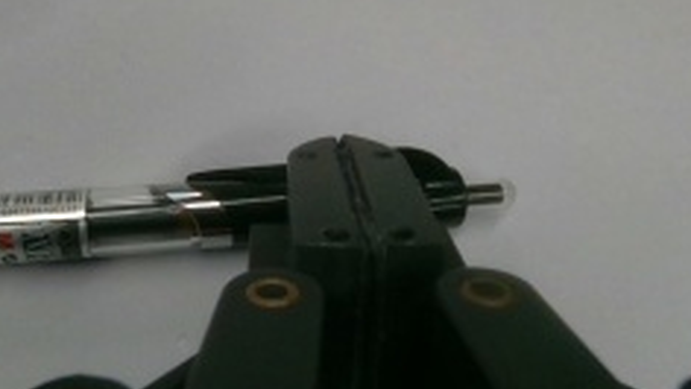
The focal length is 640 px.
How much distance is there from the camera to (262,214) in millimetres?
95

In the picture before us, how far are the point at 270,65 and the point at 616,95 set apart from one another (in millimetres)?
76

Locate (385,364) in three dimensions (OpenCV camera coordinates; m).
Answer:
(0.004, 0.020, 0.078)

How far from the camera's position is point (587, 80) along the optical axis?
14.5cm

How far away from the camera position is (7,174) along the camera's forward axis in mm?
107

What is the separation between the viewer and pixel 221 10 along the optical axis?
13.0 cm

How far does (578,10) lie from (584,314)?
71 mm

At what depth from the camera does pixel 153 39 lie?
124mm

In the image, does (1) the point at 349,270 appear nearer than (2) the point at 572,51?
Yes

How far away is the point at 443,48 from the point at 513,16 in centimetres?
2.0

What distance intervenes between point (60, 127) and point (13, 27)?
0.025 m

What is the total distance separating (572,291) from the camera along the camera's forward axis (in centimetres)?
12.6

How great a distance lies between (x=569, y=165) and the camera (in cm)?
13.6

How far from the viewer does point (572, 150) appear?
137mm

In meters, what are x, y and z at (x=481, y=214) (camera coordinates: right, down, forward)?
(0.026, 0.004, 0.127)

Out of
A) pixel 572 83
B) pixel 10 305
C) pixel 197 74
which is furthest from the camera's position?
pixel 572 83

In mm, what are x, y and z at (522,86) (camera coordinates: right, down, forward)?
(38, -24, 140)

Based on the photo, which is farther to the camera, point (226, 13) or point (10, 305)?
point (226, 13)

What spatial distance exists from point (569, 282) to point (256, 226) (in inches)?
2.60

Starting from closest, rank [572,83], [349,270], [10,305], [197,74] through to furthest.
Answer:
[349,270] < [10,305] < [197,74] < [572,83]

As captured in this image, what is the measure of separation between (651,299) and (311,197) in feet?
0.259

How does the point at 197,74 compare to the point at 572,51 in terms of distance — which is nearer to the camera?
the point at 197,74

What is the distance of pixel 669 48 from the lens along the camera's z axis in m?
0.153
